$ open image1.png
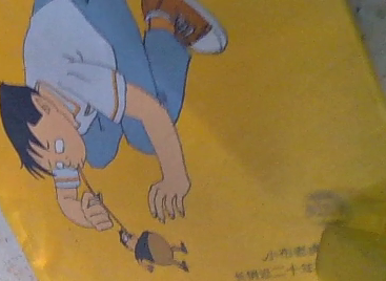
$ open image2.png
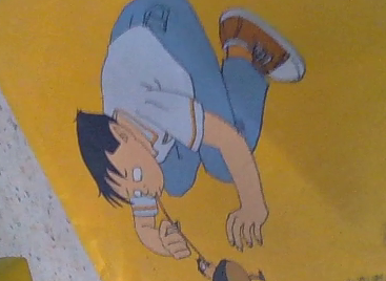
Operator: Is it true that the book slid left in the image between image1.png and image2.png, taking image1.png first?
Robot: no
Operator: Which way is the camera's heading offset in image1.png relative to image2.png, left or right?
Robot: right
